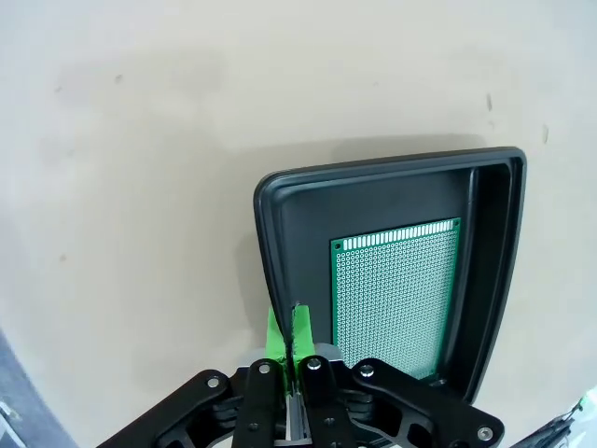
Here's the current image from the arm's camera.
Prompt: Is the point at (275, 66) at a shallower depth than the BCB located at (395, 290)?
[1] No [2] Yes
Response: 2

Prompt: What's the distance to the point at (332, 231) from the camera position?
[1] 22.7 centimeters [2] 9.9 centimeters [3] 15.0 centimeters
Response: 3

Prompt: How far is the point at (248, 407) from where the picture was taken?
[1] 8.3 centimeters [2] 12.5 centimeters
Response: 1

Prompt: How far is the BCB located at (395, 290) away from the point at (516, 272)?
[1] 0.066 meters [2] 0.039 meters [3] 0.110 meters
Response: 3

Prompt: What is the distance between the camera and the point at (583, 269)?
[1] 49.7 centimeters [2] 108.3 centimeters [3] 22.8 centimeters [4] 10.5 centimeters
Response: 3

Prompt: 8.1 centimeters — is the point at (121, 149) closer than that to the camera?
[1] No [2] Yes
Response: 1

